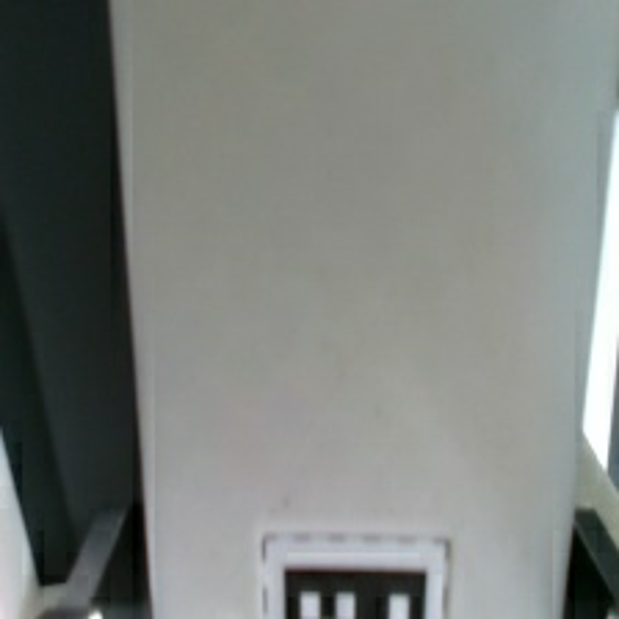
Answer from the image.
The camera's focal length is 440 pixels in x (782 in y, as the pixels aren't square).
I need to know: is the spot at x=40, y=534 nearer the camera than the spot at x=17, y=208 is? Format: JSON
=> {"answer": false}
What is the depth value of the spot at x=37, y=520? (Unit: millimeters) A rough figure will do. Format: JSON
=> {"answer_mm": 300}
For this image, determine the depth of the spot at x=100, y=100. (Unit: millimeters) A rough figure will do. Format: JSON
=> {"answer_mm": 237}
From this vantage point, how far off is the spot at x=109, y=81? (Unit: millimeters) A rough figure will do. Format: JSON
=> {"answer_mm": 235}
Distance between the spot at x=100, y=100 and the spot at x=37, y=520 please
(Unit: millimeters) A rough figure will do. Format: JSON
=> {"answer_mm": 175}
Would the spot at x=59, y=158 be more than 400 mm from the camera in this shot? Format: JSON
=> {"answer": false}
